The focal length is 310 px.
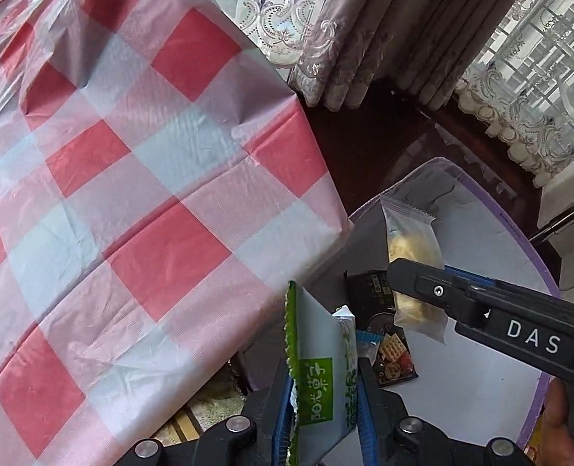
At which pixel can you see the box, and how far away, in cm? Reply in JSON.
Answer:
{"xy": [499, 391], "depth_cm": 26.0}

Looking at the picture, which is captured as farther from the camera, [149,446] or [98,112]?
[98,112]

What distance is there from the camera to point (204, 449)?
0.196 feet

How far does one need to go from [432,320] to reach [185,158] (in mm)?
183

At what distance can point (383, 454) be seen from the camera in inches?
2.30

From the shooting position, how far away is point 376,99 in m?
1.479

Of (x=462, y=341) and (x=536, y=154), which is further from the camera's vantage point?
(x=536, y=154)

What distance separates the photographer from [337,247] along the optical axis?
0.191 metres

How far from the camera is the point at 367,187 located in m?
1.132

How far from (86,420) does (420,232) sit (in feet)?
0.709

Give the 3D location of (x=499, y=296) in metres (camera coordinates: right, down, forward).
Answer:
(0.074, 0.020, 0.086)

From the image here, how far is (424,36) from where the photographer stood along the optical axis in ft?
3.676

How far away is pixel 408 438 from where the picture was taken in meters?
0.060

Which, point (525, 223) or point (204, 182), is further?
point (525, 223)

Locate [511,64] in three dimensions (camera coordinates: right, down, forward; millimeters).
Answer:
(1037, -904, 1036)

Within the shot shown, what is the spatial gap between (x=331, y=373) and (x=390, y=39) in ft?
3.664

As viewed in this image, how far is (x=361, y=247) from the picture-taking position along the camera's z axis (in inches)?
13.99

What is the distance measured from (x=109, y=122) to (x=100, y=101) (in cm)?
3.0
